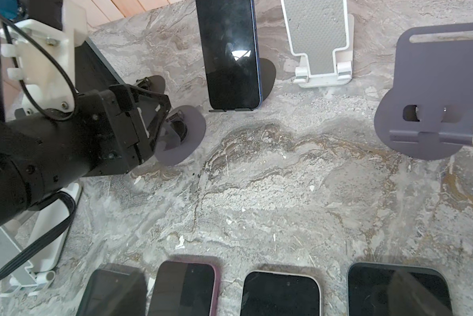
left or right: which way does the empty grey stand at x=437, y=94 go to reach the empty white stand at x=318, y=32?
left

As pictured, are the gripper fingers to the right or the left of the blue-edged phone?
right

is the empty grey stand at x=437, y=94 closer to the camera than the blue-edged phone or farther? one word please
closer

Is the empty grey stand at x=437, y=94 located up or down from the blue-edged phone, as seen in the picture?
down

To drag the empty grey stand at x=437, y=94 across to the empty white stand at x=318, y=32, does it go up or down in the image?
up

